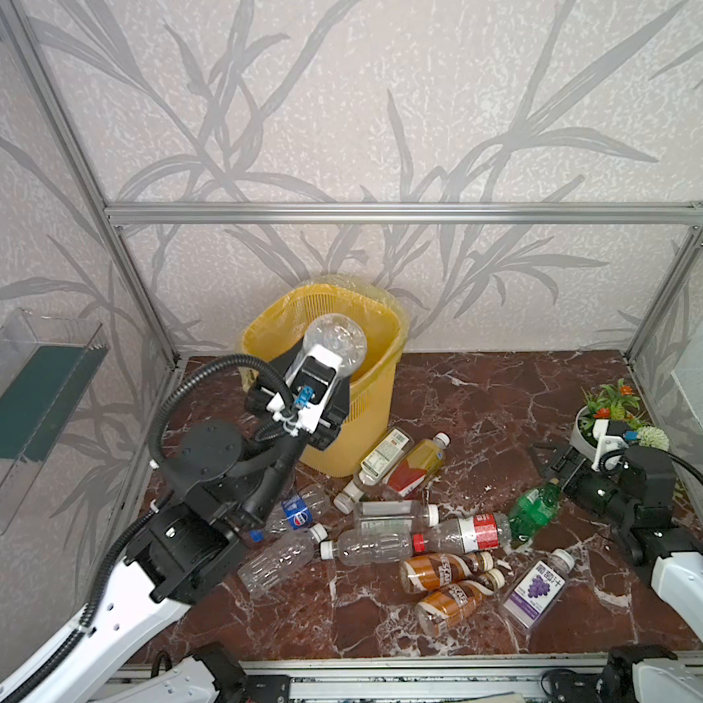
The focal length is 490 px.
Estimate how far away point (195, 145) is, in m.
0.875
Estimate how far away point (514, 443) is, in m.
1.063
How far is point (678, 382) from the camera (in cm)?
91.7
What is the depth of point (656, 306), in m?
1.134
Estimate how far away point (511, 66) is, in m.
0.790
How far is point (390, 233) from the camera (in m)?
1.019
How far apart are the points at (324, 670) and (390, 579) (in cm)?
18.0
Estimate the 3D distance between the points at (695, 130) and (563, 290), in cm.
37.7
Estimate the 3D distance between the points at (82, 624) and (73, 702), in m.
0.064
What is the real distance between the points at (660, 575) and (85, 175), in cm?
110.5
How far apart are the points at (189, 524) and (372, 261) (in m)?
0.767
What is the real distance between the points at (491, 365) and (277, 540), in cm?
66.6
